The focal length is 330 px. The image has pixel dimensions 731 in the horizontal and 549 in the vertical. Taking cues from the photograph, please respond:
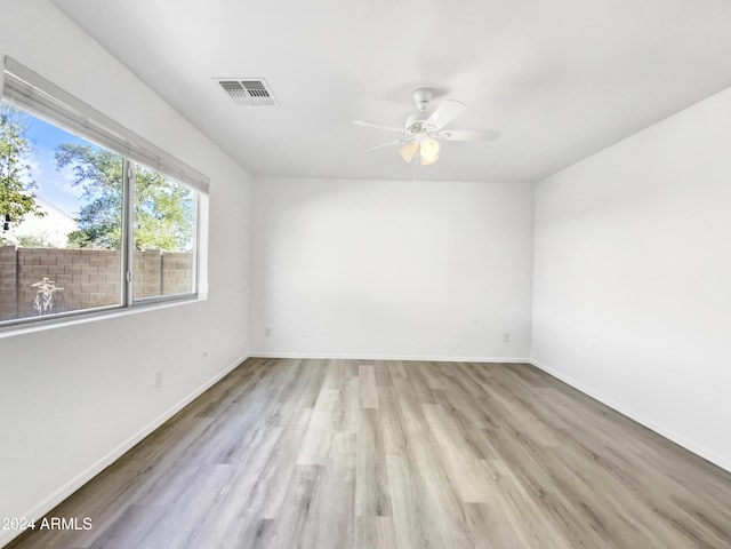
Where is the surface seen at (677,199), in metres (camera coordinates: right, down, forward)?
(2.45, -0.59, 2.57)

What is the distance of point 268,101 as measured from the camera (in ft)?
8.04

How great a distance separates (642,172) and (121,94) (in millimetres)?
4076

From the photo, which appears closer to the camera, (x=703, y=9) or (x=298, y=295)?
(x=703, y=9)

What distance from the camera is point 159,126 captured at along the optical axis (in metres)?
2.47

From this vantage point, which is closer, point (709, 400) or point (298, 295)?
point (709, 400)

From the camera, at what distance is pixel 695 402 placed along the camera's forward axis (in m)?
2.40

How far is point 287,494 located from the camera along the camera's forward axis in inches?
71.2

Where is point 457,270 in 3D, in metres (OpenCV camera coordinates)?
(1.29, -0.06, 4.61)

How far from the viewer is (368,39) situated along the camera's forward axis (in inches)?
69.9

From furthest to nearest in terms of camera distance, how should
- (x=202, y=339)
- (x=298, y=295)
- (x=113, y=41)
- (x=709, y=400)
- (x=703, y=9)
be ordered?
(x=298, y=295) > (x=202, y=339) > (x=709, y=400) > (x=113, y=41) > (x=703, y=9)

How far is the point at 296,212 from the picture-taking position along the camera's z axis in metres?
4.57

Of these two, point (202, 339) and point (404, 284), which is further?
point (404, 284)

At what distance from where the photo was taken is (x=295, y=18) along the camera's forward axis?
5.41 ft

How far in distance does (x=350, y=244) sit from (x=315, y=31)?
117 inches

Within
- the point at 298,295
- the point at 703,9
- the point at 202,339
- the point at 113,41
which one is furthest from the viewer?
the point at 298,295

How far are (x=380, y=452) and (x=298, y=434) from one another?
0.65 metres

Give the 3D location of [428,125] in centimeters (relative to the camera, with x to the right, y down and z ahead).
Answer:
(44, -104, 229)

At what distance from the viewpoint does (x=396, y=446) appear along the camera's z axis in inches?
91.8

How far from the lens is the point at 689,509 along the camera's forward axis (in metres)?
1.79

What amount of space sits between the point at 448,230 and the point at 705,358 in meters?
2.87

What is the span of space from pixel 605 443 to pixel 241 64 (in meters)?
3.68

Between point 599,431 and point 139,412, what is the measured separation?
11.5 ft
